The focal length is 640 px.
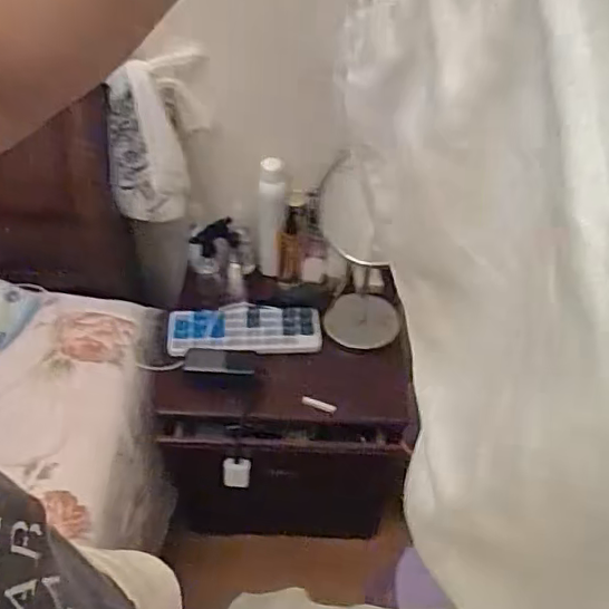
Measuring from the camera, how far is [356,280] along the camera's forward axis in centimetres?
136.8

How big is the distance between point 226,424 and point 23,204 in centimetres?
55.1

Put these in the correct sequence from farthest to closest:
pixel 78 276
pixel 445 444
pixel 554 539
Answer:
1. pixel 78 276
2. pixel 445 444
3. pixel 554 539

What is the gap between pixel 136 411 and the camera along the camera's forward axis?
1.18 meters

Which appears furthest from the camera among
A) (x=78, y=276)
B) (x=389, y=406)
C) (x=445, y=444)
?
(x=78, y=276)

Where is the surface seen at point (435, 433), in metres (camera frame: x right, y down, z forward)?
(0.092, 0.092, 0.446)

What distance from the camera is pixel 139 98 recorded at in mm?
1133

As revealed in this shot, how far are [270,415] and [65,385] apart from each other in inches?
14.84

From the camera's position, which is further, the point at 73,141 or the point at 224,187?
the point at 224,187

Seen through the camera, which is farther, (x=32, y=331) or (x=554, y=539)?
(x=32, y=331)

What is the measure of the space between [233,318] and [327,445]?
0.32m

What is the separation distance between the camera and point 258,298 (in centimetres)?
135.0

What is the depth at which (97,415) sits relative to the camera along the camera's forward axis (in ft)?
3.67

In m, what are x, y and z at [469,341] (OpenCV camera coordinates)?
(0.102, 0.025, 0.404)

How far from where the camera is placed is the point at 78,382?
3.815ft

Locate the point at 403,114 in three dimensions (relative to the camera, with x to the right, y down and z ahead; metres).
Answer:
(0.047, -0.089, 0.329)

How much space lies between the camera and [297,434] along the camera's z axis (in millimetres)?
1161

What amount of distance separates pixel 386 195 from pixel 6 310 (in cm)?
104.6

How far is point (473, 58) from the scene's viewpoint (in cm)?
30.1

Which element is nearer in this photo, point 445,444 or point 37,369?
point 445,444

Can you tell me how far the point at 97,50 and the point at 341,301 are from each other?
3.333 ft

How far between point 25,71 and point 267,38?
738 mm

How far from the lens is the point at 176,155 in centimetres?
117.6
